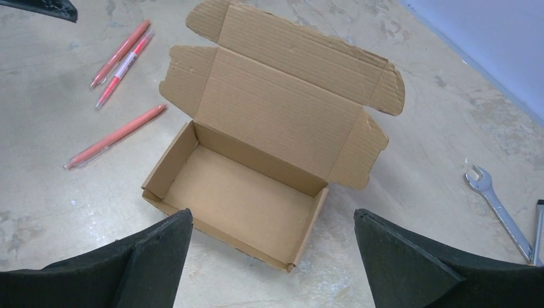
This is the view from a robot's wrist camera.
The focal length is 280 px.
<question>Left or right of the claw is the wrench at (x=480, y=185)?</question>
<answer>Right</answer>
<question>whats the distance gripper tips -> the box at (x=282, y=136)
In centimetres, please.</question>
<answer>17.5 cm</answer>
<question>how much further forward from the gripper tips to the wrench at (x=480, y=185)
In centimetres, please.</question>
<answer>16.0 cm</answer>
